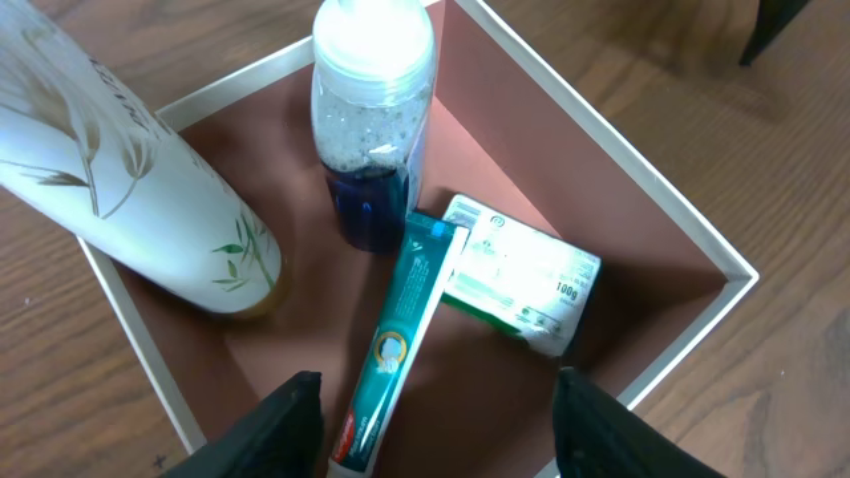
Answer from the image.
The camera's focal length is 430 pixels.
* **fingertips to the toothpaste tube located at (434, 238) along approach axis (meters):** 0.122
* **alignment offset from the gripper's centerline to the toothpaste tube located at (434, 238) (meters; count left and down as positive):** -0.004, 0.021
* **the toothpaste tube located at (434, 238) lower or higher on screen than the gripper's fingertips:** higher
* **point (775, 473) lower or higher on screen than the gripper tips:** lower
